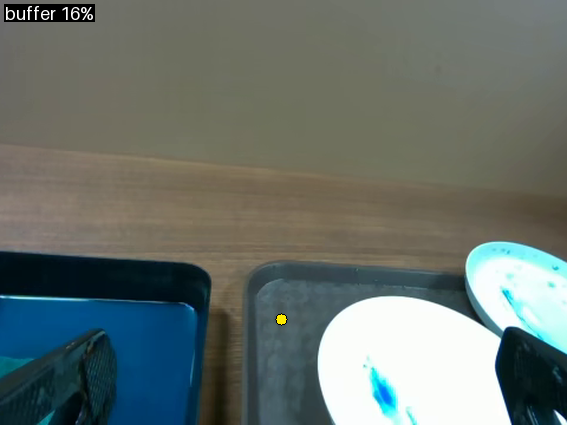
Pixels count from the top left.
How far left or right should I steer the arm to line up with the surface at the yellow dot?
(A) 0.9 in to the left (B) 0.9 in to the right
A
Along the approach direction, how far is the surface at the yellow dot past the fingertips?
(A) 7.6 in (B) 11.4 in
A
